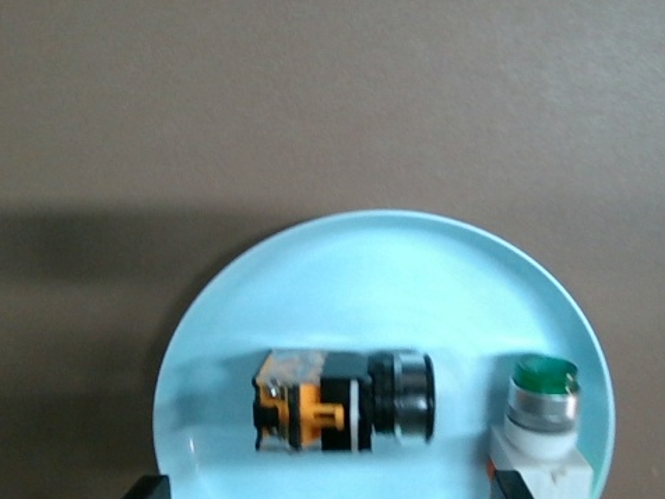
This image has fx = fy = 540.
Prompt: Which is further off, the spot at pixel <190, 463> or the small black-and-orange cylindrical switch at <344, 400>?
Response: the spot at pixel <190, 463>

Prompt: Compute the depth of the spot at pixel <35, 85> in camera coordinates. In millimeters, please.
Response: 216 mm

Prompt: Can you tell how far the spot at pixel <67, 463> is from the camera, in millimeters?
Response: 241 mm

Prompt: Give me the range from the camera to the spot at pixel <345, 186>. In millimeters, please.
Response: 215 mm

Prompt: Let me know the depth of the spot at pixel <593, 83>. In millimeters, please.
Response: 203 mm

Prompt: Quick one: depth of the spot at pixel <344, 158>, in millimeters?
Response: 213 mm

